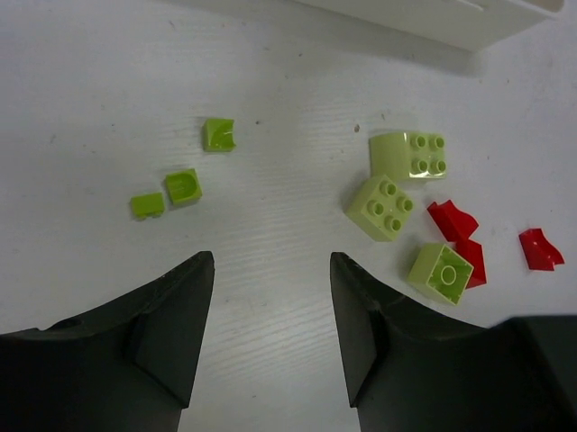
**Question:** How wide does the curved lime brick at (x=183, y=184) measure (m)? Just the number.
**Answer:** 0.017

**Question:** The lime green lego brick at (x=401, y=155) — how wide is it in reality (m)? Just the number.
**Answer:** 0.031

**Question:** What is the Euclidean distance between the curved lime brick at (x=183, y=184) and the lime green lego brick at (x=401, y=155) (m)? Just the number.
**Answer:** 0.140

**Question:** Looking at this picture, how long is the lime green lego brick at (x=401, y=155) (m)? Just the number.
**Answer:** 0.050

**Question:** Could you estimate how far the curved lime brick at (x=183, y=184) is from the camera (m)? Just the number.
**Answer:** 0.192

